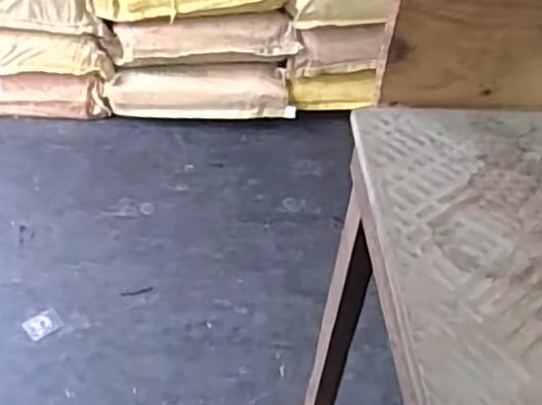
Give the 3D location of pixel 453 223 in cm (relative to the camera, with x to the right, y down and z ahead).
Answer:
(10.8, 1.2, 39.4)

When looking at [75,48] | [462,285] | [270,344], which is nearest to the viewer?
[462,285]

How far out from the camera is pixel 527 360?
13.15 inches

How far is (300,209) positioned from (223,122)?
28.6 centimetres

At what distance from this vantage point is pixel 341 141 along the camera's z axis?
153.5 centimetres

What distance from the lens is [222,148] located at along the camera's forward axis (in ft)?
4.940

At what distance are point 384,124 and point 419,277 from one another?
125 mm

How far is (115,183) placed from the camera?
55.49 inches

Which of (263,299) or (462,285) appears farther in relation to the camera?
(263,299)

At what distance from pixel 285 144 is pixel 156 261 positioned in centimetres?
42.2

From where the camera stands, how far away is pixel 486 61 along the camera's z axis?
44.5cm

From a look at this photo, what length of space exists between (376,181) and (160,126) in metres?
1.159

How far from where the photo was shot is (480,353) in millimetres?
333

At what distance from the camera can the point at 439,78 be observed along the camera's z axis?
0.457m

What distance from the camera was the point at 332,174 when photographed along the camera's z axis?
1456 millimetres

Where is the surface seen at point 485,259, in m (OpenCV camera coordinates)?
(0.121, 0.032, 0.377)

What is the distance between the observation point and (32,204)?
1.355 meters

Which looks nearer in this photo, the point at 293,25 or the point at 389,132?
the point at 389,132

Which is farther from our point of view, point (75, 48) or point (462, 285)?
point (75, 48)

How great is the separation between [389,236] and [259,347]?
835mm

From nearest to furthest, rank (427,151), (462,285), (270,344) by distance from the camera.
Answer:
(462,285)
(427,151)
(270,344)

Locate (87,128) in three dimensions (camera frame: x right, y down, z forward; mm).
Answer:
(-407, -165, 1505)

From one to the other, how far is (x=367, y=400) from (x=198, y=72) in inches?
30.32
